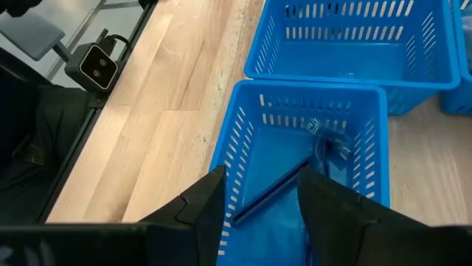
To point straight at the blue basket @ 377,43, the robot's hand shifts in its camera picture up.
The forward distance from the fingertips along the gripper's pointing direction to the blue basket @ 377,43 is 171 mm.
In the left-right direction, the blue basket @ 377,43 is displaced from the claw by 138 mm to the right.
